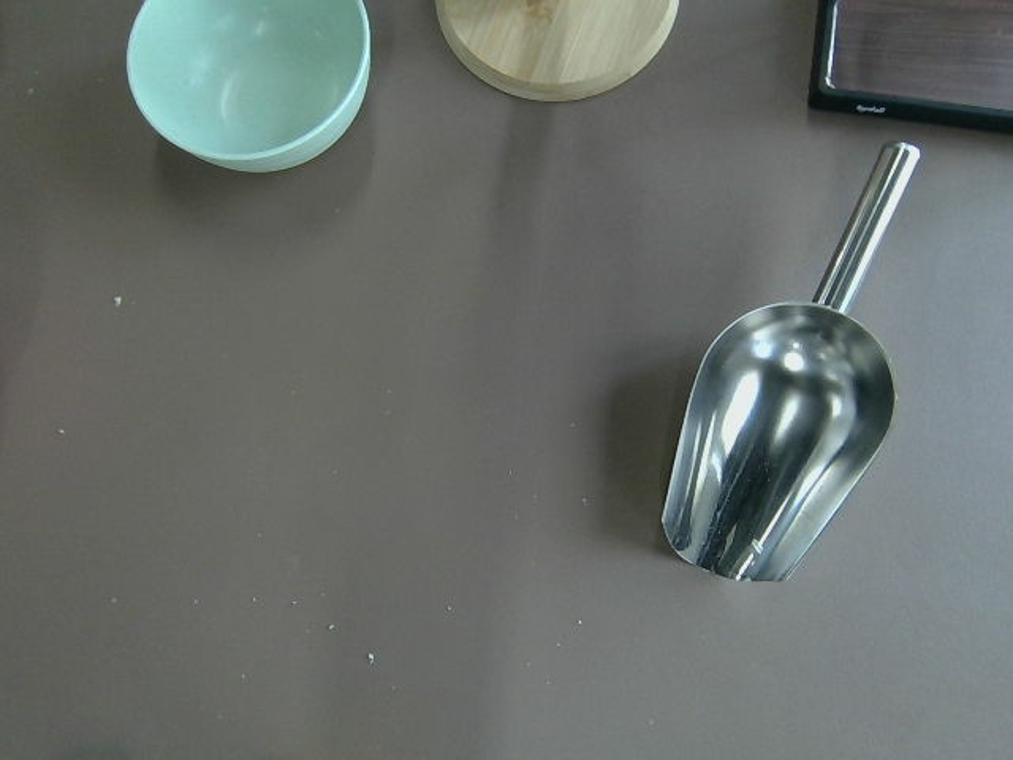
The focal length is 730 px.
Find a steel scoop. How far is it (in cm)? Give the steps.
Location: (789, 410)
Edges: (714, 571), (909, 147)
Size in pixels = √((909 - 714)² + (571 - 147)²) = 467 px
Actual size ≈ 23.7 cm
Depth = focal length · actual size / size in pixels = 730 · 23.7 / 467 = 37.0 cm
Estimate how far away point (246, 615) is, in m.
0.40
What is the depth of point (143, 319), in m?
0.43
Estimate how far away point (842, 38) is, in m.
0.44
